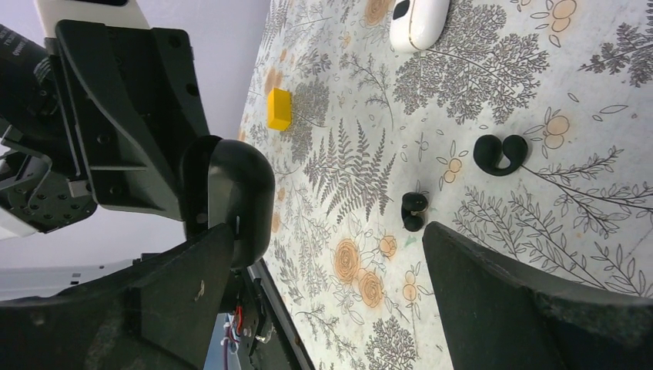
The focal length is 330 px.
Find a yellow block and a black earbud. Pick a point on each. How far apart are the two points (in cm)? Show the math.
Yellow block: at (279, 115), depth: about 44.1 cm
Black earbud: at (488, 148), depth: about 18.0 cm
Gap across the image: about 17.0 cm
Depth gap = 44.1 - 18.0 = 26.1 cm
Straight-line distance = sqrt(gap across the image^2 + depth gap^2) = sqrt(17.0^2 + 26.1^2) = 31.1 cm
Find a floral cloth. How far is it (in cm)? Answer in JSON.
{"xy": [534, 71], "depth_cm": 17.5}
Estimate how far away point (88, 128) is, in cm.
18.2
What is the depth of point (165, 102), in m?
0.202
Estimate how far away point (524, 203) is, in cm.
17.1
